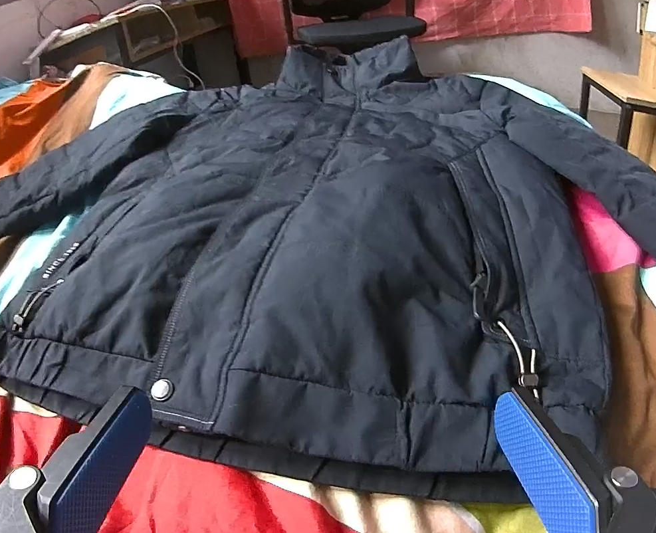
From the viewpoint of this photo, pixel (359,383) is 8.5 in away.
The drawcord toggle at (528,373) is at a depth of 8.2 in.
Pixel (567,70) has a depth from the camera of 66.5 in.
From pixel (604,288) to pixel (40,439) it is 17.9 in.
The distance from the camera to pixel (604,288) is 11.0 in.
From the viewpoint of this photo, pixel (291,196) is 13.8 in away.
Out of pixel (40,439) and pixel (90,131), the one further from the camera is pixel (90,131).
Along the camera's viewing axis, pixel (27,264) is 15.4 in out.
